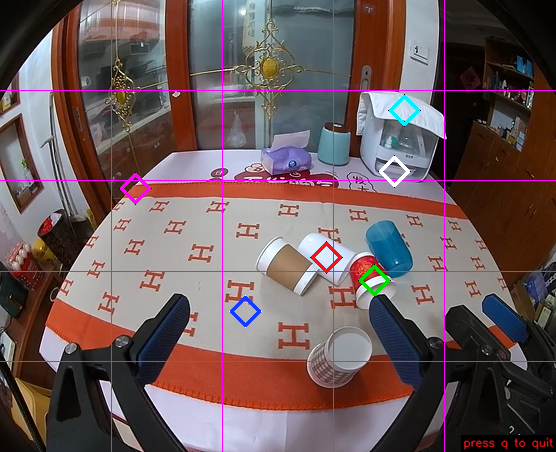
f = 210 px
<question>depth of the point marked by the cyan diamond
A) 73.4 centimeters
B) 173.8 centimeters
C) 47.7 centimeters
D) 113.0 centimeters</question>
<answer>C</answer>
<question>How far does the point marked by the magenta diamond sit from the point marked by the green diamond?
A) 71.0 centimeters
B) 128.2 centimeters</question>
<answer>A</answer>
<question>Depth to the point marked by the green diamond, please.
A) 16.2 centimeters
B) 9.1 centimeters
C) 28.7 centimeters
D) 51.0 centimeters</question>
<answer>C</answer>
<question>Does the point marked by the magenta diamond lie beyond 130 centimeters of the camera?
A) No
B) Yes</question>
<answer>A</answer>
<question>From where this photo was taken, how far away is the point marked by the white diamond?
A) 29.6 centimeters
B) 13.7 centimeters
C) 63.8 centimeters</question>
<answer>C</answer>
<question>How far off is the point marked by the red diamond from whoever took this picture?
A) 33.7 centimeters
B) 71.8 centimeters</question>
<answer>A</answer>
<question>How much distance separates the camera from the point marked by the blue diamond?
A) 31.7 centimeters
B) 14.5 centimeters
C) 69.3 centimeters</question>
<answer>A</answer>
